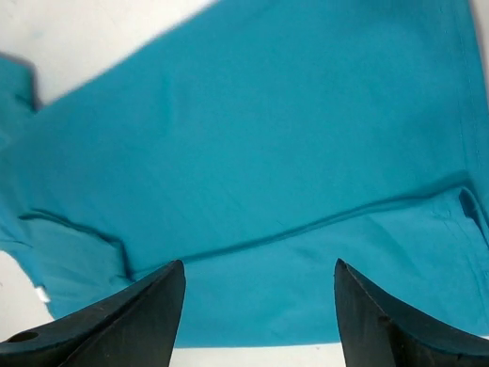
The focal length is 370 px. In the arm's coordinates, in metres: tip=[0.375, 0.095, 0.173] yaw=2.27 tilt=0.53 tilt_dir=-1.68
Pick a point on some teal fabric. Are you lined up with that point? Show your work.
Teal fabric: pixel (280, 138)
Going straight down, the gripper lands at: (344, 154)
Gap right in the picture ≈ -0.052 m
Gap up in the picture ≈ 0.005 m
Picture right, in the arm's axes = (cos(yaw), sin(yaw)) = (cos(2.27), sin(2.27)) = (-0.644, 0.765)
Picture up, in the arm's axes = (-sin(yaw), cos(yaw)) = (-0.765, -0.644)
Move = gap right × picture right + gap up × picture up = -0.052 × (-0.644, 0.765) + 0.005 × (-0.765, -0.644) = (0.030, -0.043) m
New position = tip + move = (0.375, 0.095) + (0.030, -0.043) = (0.405, 0.052) m
Distance to move = √(0.030² + (-0.043)²) = 0.052 m
Lined up (within 0.02 m)? 0.052 ≥ 0.02, so no
